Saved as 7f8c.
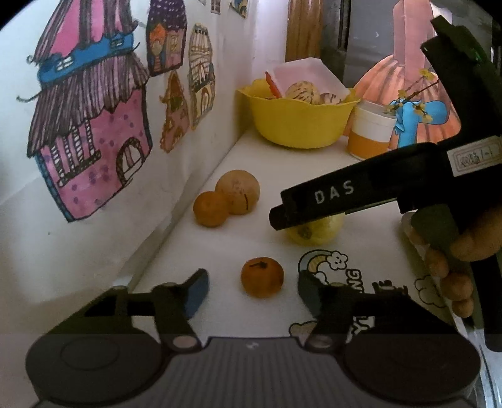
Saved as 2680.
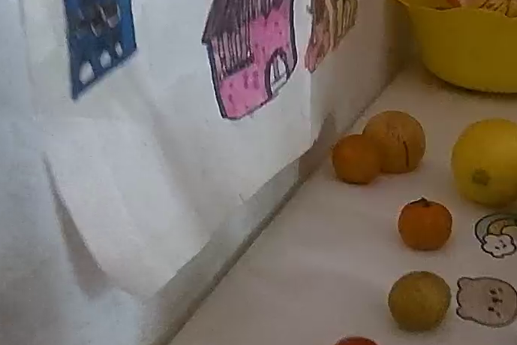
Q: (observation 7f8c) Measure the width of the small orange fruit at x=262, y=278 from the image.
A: 0.030 metres
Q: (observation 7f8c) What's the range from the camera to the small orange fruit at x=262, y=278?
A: Close to 0.151 metres.
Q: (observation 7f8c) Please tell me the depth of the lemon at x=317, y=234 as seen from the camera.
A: Looks like 0.176 metres.
